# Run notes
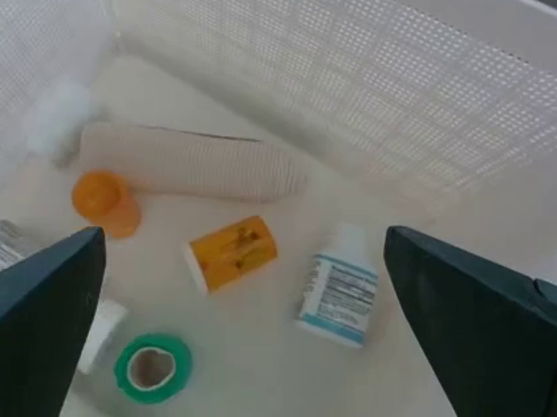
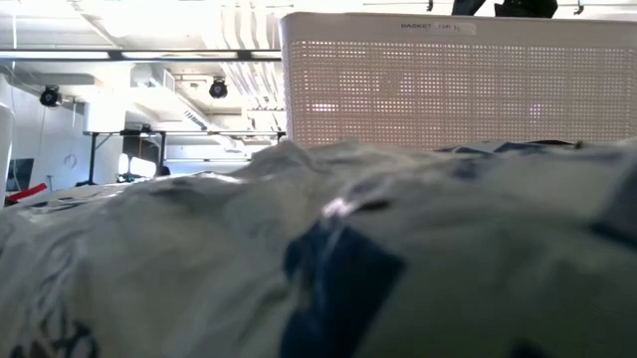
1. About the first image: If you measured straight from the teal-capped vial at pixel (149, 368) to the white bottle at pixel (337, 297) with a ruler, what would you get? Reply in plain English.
Around 14.8 cm.
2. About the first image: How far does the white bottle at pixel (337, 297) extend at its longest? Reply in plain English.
I'd put the white bottle at pixel (337, 297) at 8.9 cm.
